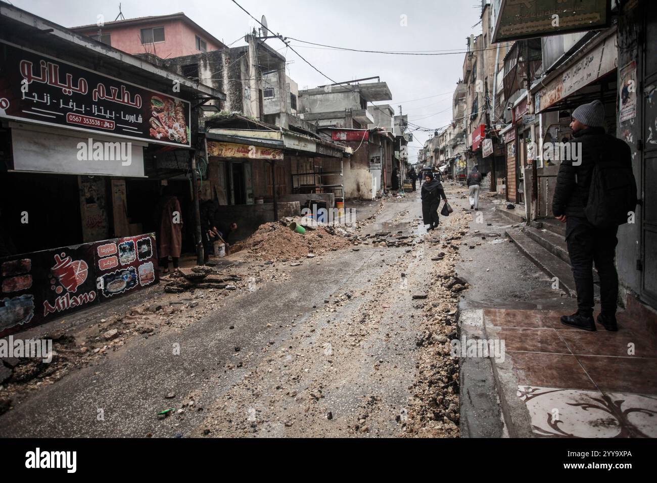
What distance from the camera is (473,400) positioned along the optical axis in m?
2.89

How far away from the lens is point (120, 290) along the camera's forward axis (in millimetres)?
7066

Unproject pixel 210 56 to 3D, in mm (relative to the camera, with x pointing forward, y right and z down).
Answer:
(22328, -6557, -10308)

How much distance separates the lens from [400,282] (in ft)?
23.6

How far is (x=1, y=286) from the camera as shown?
514cm

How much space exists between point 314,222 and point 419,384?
9894 mm

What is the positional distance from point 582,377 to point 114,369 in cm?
442

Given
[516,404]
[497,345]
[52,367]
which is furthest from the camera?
[52,367]

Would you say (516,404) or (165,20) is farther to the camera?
(165,20)

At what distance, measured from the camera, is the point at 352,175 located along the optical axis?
25.8m

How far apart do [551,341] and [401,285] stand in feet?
11.6

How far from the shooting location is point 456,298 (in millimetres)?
5715

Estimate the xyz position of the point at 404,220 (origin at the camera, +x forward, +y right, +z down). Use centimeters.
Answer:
(1669, 315, -90)

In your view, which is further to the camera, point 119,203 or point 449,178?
point 449,178

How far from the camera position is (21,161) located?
566 cm

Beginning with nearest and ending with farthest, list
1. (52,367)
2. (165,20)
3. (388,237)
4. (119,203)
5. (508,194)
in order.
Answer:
1. (52,367)
2. (119,203)
3. (388,237)
4. (508,194)
5. (165,20)

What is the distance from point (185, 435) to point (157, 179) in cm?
876

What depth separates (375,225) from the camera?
1590 centimetres

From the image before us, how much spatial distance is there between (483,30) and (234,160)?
936 inches

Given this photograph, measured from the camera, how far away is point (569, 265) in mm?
6207

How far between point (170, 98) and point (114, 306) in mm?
4636

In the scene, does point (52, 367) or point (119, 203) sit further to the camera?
point (119, 203)

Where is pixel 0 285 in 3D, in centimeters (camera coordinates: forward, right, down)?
(513, -420, 57)
